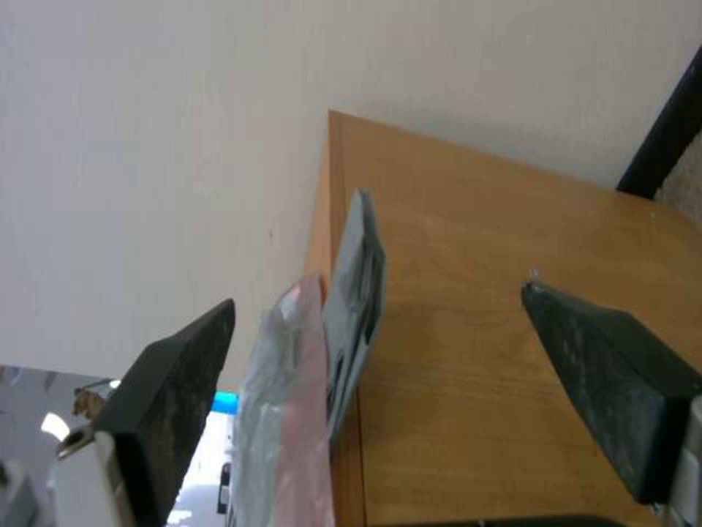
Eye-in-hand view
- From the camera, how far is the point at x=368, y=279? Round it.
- That's 13 cm.
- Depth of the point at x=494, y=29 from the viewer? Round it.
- Roughly 37 cm from the viewpoint.
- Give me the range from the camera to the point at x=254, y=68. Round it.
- Depth: 38 cm.
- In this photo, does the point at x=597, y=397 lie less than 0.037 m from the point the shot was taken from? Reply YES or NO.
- NO.
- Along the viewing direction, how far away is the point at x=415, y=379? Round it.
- Around 19 cm.
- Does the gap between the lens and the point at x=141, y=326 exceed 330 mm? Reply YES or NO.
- YES.
